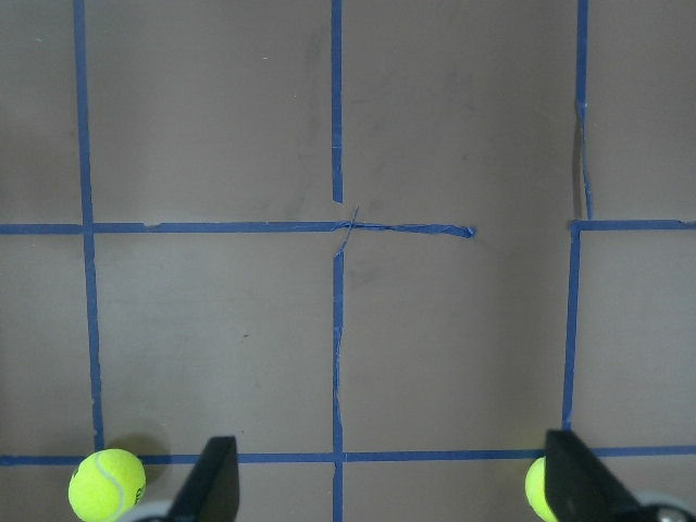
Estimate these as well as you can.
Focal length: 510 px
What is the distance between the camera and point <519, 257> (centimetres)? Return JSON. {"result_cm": 50.7}
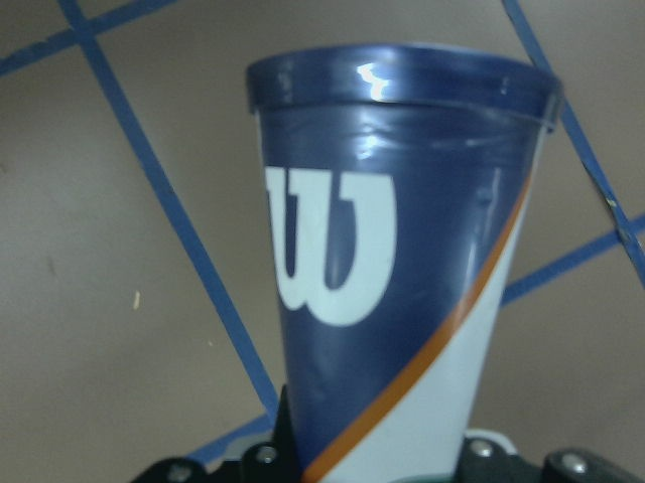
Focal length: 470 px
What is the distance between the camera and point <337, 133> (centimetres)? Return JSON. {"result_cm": 9.6}
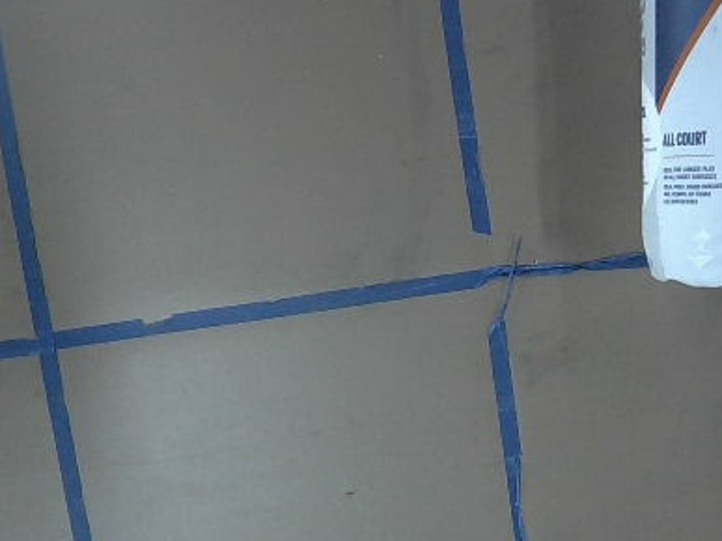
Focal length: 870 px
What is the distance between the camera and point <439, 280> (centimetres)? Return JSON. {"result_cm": 47.2}
